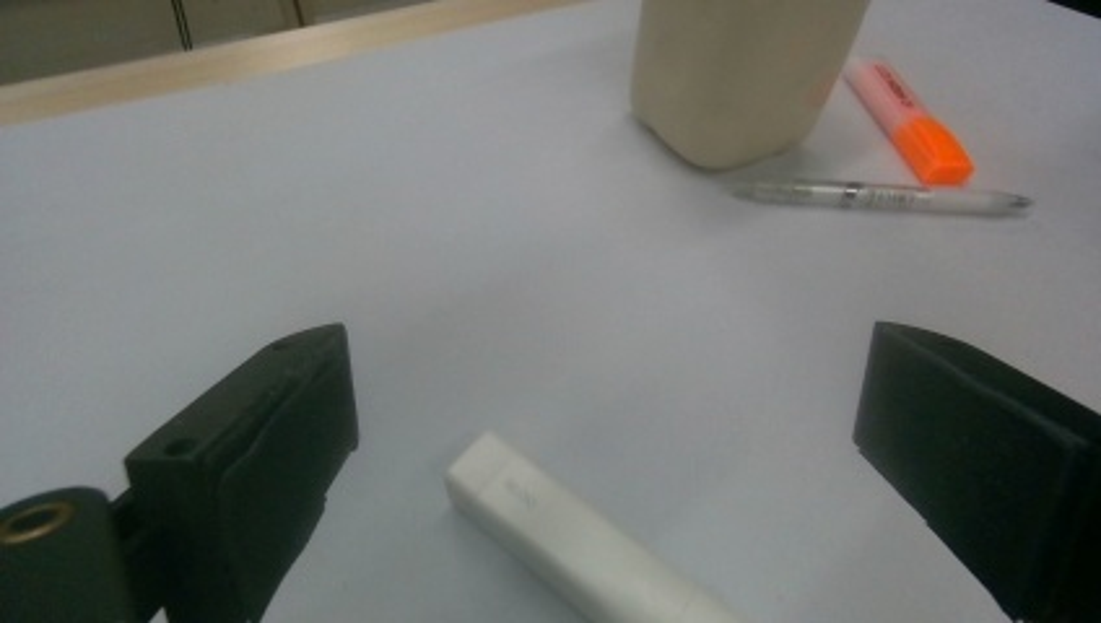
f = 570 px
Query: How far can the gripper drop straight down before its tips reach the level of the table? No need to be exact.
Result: 8 cm
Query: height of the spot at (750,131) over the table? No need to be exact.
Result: 3 cm
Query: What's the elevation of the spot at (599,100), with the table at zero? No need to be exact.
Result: 0 cm
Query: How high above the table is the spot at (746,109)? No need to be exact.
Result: 4 cm
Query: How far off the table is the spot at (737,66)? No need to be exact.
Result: 6 cm
